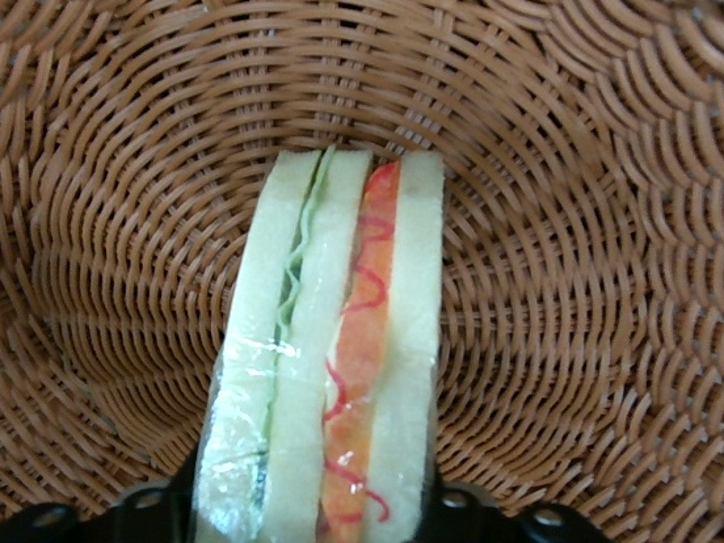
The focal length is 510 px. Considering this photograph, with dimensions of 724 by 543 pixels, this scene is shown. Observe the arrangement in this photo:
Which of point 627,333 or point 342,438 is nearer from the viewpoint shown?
point 342,438

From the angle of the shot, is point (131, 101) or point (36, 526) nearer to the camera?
point (36, 526)

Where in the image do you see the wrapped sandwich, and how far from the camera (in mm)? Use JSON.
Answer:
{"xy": [320, 400], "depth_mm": 109}

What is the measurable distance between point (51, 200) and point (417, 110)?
130 millimetres

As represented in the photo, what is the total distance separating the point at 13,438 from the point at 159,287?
3.42 inches

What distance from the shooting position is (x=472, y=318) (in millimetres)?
173

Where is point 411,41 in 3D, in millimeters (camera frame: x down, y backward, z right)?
(-65, -145, 14)

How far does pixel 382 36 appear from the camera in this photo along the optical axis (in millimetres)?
145

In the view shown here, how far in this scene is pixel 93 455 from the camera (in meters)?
0.211

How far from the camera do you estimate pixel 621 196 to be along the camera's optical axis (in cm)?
15.3

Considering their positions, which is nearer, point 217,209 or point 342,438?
point 342,438

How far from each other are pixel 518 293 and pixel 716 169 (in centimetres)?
6.4

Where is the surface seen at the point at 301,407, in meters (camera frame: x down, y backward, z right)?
(0.029, -0.109, -0.013)

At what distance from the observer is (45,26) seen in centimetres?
14.5

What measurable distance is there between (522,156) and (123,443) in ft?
0.650

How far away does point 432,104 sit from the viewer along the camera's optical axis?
0.498 ft

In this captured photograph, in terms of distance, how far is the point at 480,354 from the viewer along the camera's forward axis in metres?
0.179

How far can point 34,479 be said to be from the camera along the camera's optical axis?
19.7 cm
